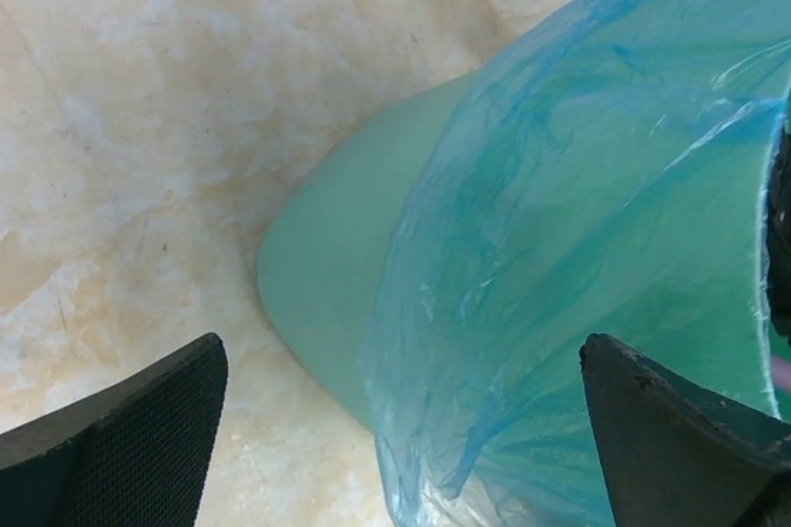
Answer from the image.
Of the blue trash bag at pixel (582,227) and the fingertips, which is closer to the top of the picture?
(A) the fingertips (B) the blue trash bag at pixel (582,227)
(B) the blue trash bag at pixel (582,227)
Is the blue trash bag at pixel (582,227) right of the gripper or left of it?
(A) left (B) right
(B) right
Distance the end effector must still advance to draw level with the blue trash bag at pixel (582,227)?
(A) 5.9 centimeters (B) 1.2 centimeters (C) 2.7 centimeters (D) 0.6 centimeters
(C) 2.7 centimeters
